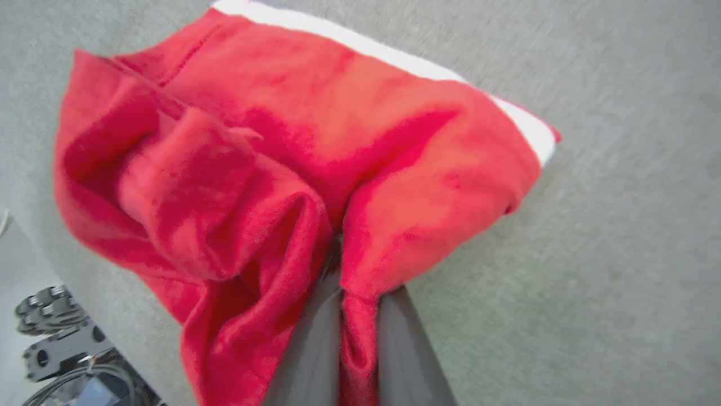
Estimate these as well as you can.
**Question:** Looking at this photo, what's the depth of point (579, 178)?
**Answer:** 0.129 m.

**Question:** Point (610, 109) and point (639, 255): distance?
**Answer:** 0.071 m.

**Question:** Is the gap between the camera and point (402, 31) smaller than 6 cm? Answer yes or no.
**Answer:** No.

